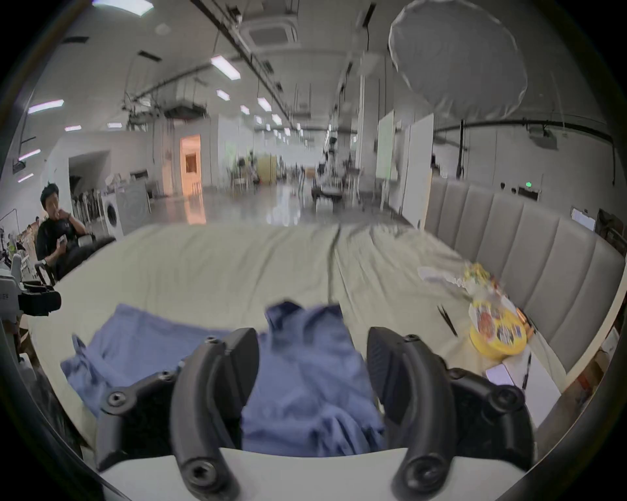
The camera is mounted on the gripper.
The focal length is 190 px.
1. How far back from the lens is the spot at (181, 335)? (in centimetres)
30.4
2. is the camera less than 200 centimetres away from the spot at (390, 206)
no
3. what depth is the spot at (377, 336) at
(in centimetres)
7.6
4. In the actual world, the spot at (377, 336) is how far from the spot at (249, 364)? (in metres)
0.060
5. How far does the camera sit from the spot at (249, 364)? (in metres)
0.071
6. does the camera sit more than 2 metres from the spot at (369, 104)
yes
